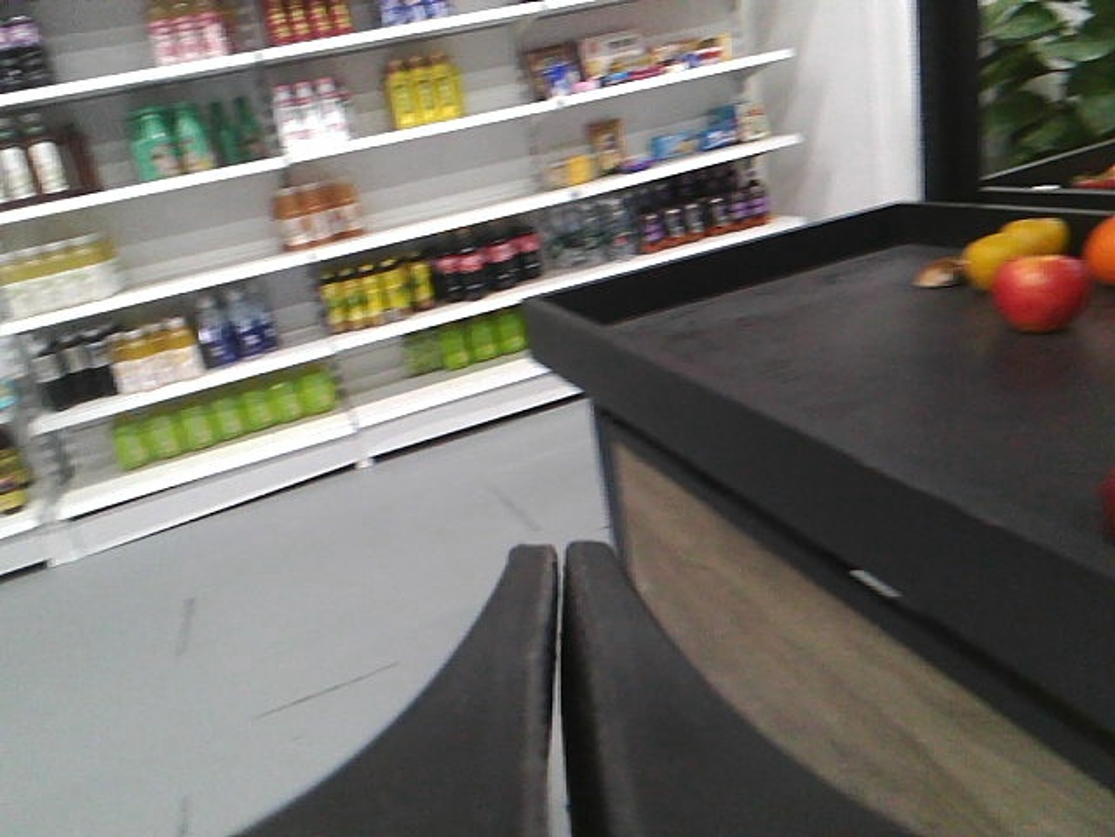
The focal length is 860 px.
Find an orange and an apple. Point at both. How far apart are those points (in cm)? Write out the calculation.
Orange: at (1098, 253), depth ≈ 107.5 cm
Apple: at (1039, 292), depth ≈ 95.4 cm
Gap across the image ≈ 15.5 cm
Depth gap = 107.5 − 95.4 = 12.1 cm
Total distance = √(gap across the image² + depth gap²) = √(15.5² + 12.1²) = 19.7 cm
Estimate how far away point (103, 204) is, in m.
2.724
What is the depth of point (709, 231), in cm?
318.4
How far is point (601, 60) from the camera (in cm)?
306.4
